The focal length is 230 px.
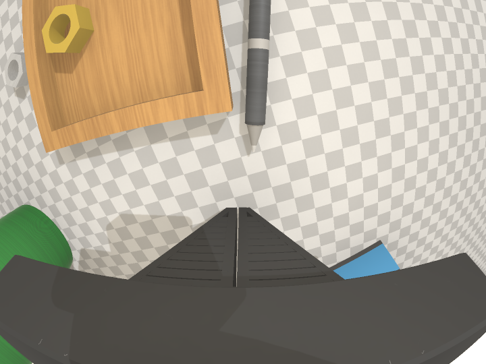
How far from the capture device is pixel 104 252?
11.6 centimetres

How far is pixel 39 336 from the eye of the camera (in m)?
0.025

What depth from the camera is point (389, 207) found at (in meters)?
0.104

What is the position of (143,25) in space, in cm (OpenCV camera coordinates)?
(-3.7, -5.7, 6.5)

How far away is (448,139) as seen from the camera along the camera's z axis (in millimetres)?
87

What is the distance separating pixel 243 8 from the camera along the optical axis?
6.7 cm

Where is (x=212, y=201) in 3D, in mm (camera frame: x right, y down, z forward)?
(-13, 8, 101)

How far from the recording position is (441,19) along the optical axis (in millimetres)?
61

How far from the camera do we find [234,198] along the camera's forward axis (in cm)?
10.0

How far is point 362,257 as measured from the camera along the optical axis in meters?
0.113

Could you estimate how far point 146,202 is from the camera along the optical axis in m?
0.101

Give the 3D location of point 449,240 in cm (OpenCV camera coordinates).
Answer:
(15.3, 4.3, 12.0)
